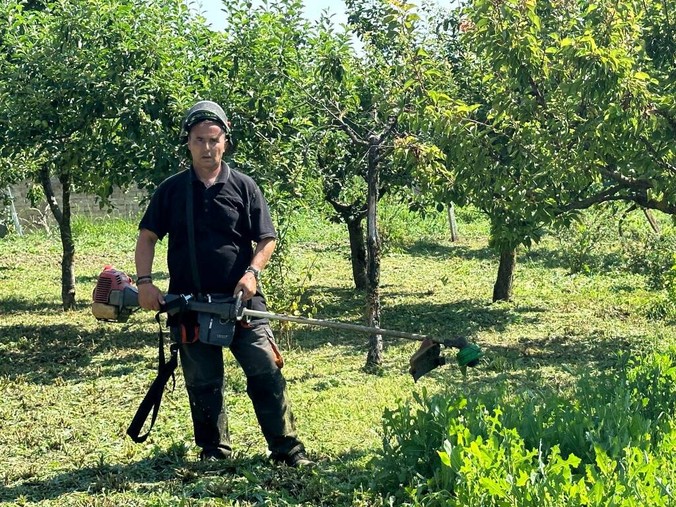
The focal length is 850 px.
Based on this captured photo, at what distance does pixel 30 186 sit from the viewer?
1616cm

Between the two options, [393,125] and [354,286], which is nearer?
[393,125]

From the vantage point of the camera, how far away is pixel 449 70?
8500mm

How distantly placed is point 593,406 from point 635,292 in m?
8.01

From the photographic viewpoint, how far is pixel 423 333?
9.68 metres

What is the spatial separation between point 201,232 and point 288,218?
3005mm

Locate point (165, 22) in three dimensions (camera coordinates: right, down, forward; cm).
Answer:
(-162, -217, 803)

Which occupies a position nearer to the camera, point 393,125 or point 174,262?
point 174,262

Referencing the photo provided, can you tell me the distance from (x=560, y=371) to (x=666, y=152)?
7.82 ft

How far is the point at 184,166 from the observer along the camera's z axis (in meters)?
7.66

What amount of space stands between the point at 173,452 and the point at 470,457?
2208mm

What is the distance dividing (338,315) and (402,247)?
421 centimetres

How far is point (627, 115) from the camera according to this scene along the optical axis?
18.6 feet

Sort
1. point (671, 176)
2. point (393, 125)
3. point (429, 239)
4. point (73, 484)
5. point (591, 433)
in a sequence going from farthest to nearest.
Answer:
point (429, 239) > point (393, 125) > point (671, 176) > point (73, 484) > point (591, 433)

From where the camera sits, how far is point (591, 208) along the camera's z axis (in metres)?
16.7

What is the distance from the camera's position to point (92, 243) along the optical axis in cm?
1777

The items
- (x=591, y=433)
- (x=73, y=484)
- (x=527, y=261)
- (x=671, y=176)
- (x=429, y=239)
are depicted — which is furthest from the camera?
(x=429, y=239)

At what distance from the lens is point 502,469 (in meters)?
3.25

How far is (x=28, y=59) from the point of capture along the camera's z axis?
7.83m

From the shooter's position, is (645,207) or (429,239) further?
(429,239)

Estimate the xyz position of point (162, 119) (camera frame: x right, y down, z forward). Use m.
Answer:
(-1.60, -1.23, 7.79)

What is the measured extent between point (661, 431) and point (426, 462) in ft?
3.56

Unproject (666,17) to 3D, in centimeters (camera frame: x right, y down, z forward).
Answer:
(254, -182, 659)
